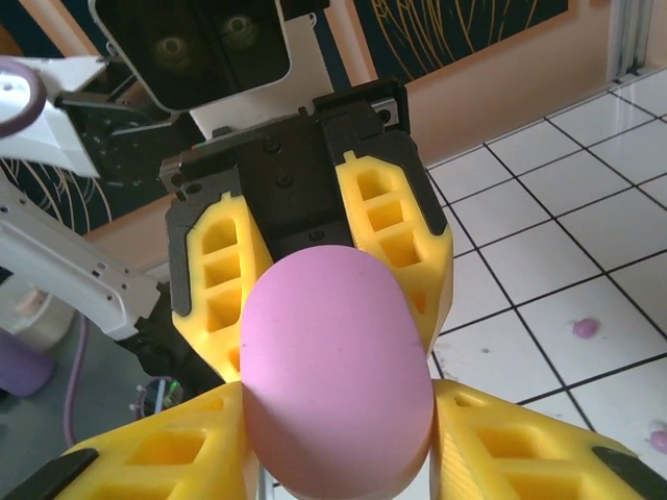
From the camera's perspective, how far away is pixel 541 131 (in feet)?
2.060

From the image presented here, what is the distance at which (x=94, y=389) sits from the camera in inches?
24.41

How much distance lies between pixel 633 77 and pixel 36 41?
0.884m

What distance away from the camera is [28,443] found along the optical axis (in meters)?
0.589

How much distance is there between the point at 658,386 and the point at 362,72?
0.546 meters

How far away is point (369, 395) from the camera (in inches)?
3.08

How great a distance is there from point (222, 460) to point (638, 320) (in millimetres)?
449

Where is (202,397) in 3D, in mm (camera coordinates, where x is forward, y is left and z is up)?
(82, 26, -29)

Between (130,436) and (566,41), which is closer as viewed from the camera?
(130,436)

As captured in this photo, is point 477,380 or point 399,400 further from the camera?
point 477,380

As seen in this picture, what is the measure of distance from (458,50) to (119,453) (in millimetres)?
716

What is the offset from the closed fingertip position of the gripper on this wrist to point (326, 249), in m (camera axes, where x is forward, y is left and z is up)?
(0.011, 0.004, 0.036)

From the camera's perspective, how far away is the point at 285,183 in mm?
154

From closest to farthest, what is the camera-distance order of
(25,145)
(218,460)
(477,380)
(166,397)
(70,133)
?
1. (218,460)
2. (70,133)
3. (25,145)
4. (477,380)
5. (166,397)

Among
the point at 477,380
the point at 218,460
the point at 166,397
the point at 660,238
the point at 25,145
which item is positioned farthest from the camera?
the point at 166,397

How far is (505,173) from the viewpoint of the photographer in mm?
595

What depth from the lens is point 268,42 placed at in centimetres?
11.1

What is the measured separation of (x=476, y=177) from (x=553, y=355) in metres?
0.304

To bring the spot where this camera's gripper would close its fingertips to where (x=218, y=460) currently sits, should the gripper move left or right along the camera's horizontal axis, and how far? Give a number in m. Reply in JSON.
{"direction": "left", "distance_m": 0.019}

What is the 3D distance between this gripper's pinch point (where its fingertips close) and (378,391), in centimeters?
1.8

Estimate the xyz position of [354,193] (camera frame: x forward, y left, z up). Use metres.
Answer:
(0.123, -0.006, 0.018)

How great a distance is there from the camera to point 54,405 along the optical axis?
2.043ft

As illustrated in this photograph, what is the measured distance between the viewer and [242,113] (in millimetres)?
152

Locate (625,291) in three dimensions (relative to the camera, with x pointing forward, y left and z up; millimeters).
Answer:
(412, -296, -37)

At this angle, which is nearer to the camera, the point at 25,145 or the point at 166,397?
the point at 25,145

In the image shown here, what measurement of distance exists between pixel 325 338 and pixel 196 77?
81 mm

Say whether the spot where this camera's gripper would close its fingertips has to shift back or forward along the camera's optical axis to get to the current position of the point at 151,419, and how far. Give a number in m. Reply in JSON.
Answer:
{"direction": "back", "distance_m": 0.020}
